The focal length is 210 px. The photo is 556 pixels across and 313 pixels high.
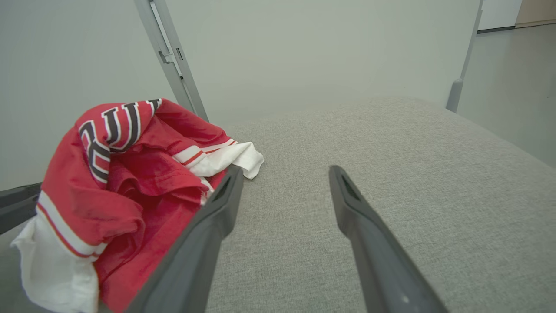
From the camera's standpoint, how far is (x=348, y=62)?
27.48 inches

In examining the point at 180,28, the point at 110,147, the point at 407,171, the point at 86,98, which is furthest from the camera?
the point at 86,98

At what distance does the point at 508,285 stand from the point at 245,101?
2.329 feet

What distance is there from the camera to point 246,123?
16.73 inches

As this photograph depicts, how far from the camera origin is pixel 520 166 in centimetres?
22.9

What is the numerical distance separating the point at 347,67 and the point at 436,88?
36.0 cm

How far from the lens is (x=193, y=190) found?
0.630ft

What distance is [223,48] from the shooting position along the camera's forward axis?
25.13 inches

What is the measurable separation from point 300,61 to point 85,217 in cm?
66.9

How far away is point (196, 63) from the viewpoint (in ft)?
2.15

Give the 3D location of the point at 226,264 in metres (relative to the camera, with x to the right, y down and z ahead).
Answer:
(-0.046, 0.097, 0.191)

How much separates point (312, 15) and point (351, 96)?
0.964 ft

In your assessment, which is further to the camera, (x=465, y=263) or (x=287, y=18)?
(x=287, y=18)

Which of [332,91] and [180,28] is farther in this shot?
[332,91]

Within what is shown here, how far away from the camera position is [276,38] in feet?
2.10

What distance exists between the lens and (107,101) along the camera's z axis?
0.69 metres

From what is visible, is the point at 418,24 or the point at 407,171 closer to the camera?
the point at 407,171

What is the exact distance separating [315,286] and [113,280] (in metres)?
0.16

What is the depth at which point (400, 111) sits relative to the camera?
37.7 centimetres

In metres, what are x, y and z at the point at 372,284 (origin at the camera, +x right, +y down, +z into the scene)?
(0.028, 0.038, 0.062)

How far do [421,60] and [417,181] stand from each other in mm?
684

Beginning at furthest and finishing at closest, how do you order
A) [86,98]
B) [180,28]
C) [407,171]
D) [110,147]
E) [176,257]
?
[86,98]
[180,28]
[407,171]
[110,147]
[176,257]

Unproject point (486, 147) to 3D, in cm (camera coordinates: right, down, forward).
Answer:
(26.4, -1.1, 26.5)
